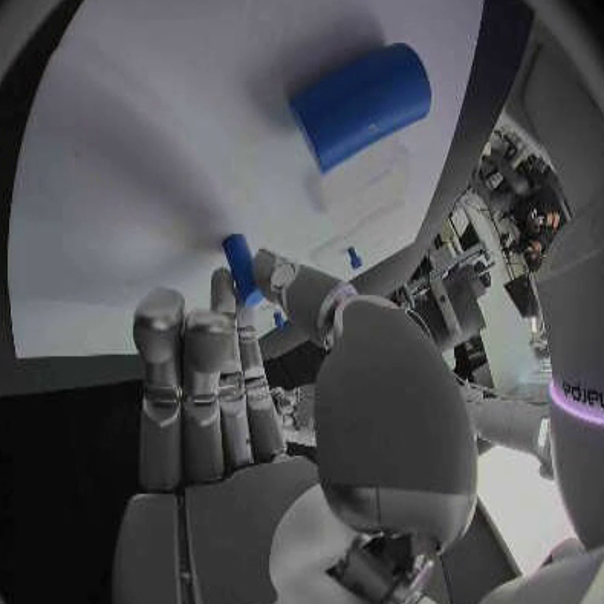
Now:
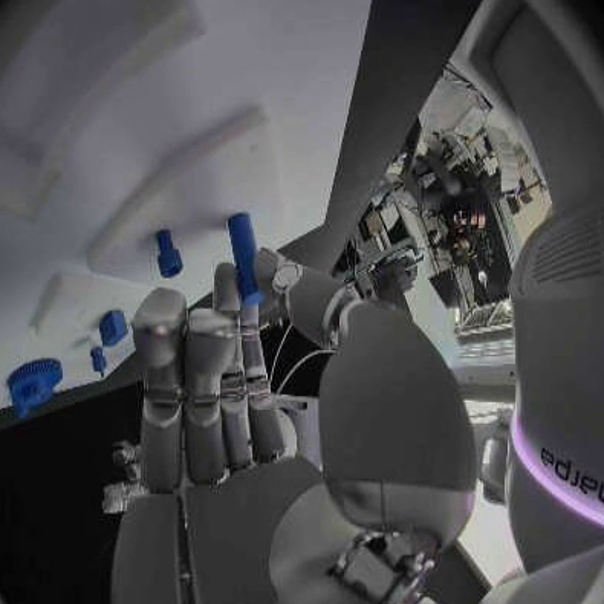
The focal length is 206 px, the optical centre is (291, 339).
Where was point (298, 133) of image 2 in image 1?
[412, 203]
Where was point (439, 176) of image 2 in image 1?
[505, 175]
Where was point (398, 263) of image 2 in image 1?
[470, 269]
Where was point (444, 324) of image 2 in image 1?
[519, 334]
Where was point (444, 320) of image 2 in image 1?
[519, 329]
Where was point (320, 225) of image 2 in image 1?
[412, 242]
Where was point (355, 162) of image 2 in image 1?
[435, 206]
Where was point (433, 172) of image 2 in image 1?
[499, 171]
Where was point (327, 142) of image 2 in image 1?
[423, 203]
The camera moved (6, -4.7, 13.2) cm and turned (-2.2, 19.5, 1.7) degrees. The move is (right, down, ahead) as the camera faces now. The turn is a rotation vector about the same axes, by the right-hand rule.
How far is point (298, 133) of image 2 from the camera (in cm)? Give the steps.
Same point in image 1: (412, 203)
Lens distortion: too large to triangulate
Depth ≈ 9.1 cm
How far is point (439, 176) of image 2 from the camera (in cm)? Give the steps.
Same point in image 1: (505, 175)
Lens distortion: too large to triangulate
Depth ≈ 161.2 cm
